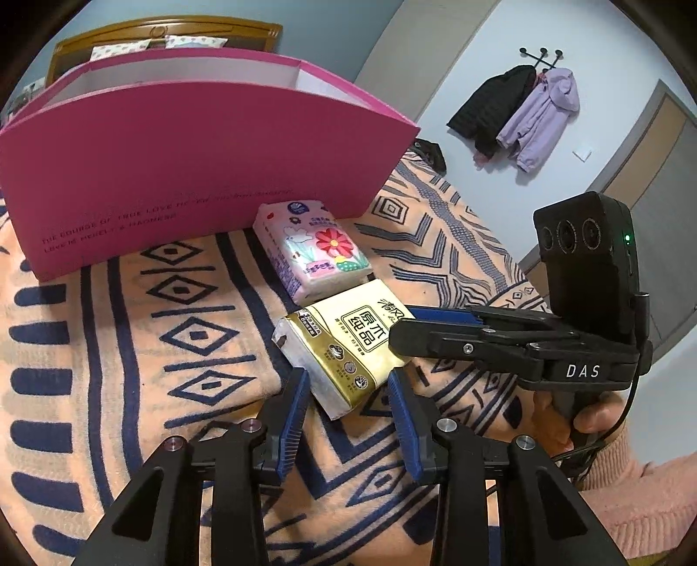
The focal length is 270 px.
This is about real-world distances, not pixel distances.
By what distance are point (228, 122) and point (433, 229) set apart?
10.46 inches

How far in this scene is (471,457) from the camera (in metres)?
0.06

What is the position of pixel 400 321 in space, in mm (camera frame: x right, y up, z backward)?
(25, -7, -130)

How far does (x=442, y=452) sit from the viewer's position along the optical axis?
67 millimetres

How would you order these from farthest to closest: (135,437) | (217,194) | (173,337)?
(217,194) > (173,337) > (135,437)

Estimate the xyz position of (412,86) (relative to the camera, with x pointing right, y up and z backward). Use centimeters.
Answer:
(44.4, 158.7, -140.8)

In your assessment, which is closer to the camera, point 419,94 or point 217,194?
point 217,194

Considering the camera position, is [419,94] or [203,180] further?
[419,94]

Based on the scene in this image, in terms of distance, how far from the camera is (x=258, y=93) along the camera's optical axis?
3.78 inches

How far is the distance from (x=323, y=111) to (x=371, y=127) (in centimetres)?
4.5

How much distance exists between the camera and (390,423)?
5.67 inches

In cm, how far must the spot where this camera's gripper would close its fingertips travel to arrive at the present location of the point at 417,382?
6.3

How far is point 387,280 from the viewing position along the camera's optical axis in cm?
21.7

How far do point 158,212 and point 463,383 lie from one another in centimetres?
23.8

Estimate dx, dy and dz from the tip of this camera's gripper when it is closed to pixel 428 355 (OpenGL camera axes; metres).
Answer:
(0.038, 0.011, 0.004)

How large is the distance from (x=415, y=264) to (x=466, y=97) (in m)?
1.69

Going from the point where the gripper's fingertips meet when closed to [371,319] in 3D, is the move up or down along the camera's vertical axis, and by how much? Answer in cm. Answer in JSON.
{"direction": "up", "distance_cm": 2.8}

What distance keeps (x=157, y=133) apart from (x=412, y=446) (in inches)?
6.55

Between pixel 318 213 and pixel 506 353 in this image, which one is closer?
pixel 506 353

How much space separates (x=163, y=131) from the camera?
3.27 inches

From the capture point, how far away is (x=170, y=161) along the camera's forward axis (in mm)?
100

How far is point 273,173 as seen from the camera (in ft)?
0.49

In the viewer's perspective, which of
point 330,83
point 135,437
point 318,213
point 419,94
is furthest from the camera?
point 419,94

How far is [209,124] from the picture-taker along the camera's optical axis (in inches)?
3.80

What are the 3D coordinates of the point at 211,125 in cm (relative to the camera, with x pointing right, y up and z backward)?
(-6.9, 9.0, -9.7)

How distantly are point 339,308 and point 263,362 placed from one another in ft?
0.16

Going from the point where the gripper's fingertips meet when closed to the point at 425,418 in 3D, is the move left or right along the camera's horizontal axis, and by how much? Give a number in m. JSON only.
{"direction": "right", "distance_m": 0.025}
